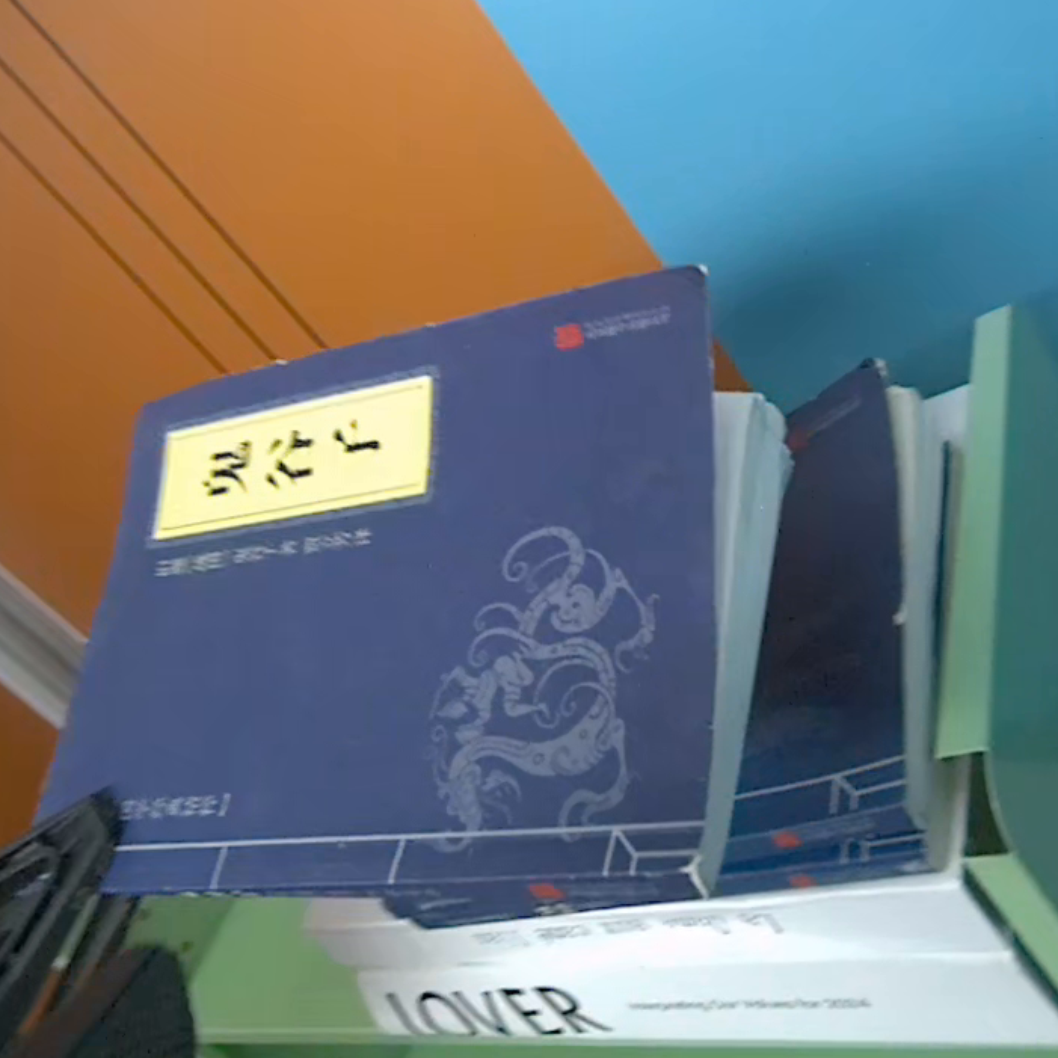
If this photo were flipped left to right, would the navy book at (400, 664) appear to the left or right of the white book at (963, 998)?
right
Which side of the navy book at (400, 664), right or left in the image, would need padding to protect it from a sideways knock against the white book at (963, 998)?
right
